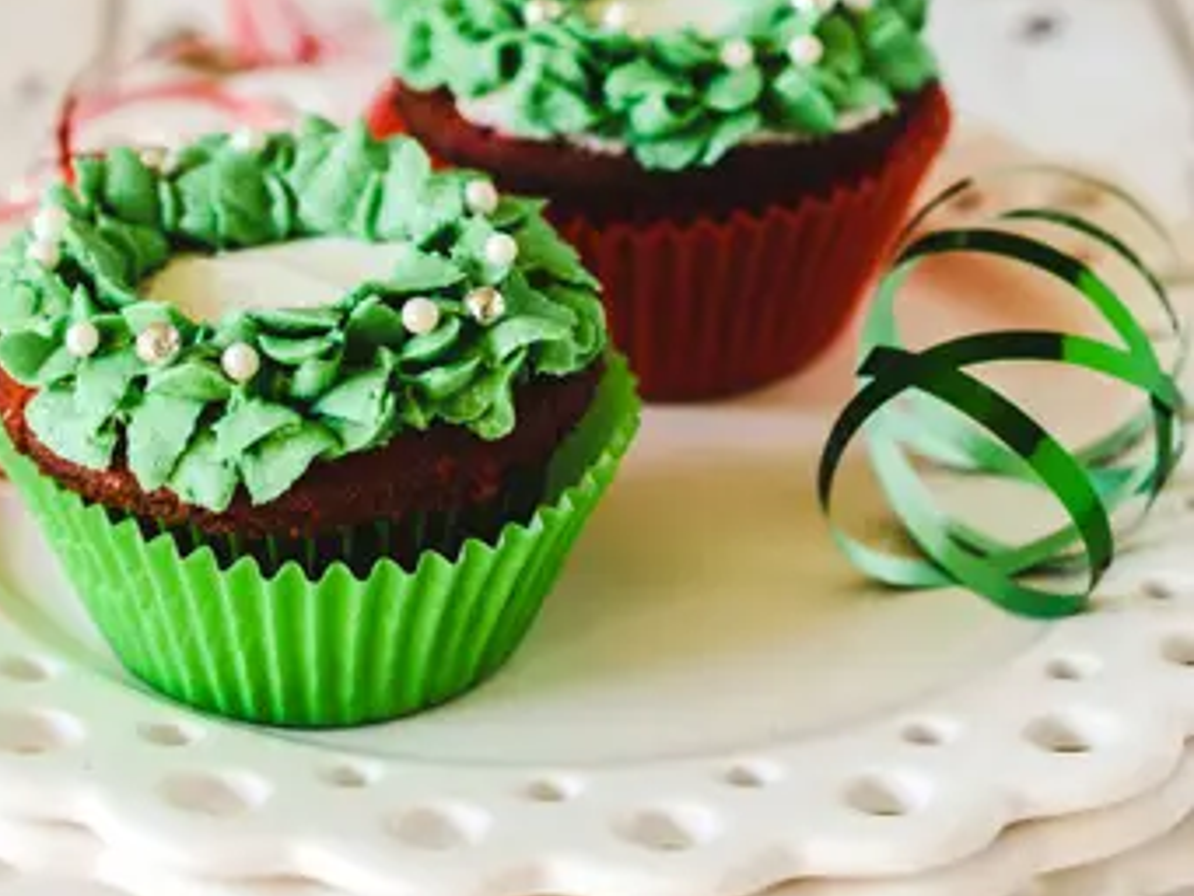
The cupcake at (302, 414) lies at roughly 24.3 inches from the camera.
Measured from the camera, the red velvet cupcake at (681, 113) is 27.1 inches away.
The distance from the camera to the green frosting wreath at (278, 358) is 24.4 inches.
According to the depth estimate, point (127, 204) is 25.8 inches from the camera.
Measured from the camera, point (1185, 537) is 25.5 inches away.
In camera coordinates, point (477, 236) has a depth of 25.1 inches.
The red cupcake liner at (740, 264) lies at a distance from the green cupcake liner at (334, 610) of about 3.7 inches.
